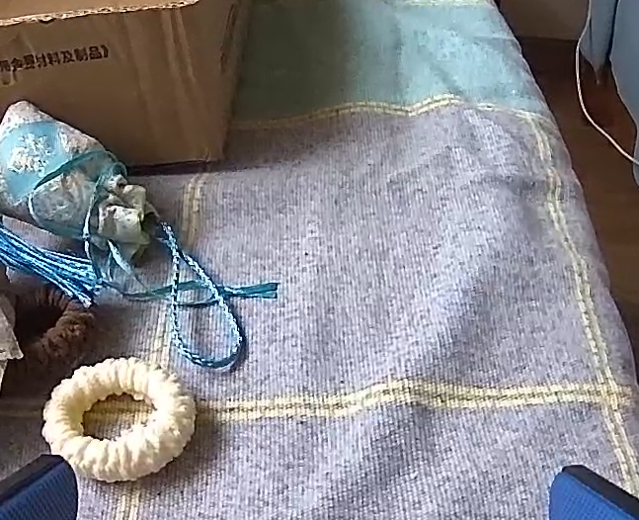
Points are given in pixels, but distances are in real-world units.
The distance from the spot at (45, 188) to the spot at (266, 44) is 17.2 centimeters.
Between the spot at (528, 473) and the spot at (585, 117), the one that lies farther from the camera is the spot at (585, 117).
Of the spot at (275, 303) and the spot at (266, 44), the camera is farther from the spot at (266, 44).
The segment joining the spot at (585, 117) and the spot at (528, 473) has a length of 107.2 centimeters.
The distance from the camera to the spot at (382, 7) minus the distance to the spot at (506, 455) comes out to 20.2 centimeters.
From the viewpoint of this photo, the spot at (45, 188) is 24.7 centimeters away.
